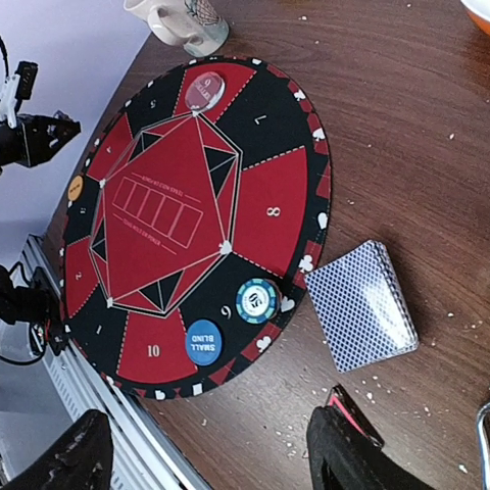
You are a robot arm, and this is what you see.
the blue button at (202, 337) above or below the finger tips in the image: Above.
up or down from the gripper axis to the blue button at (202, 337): Down.
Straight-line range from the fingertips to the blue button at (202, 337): 0.264 metres.
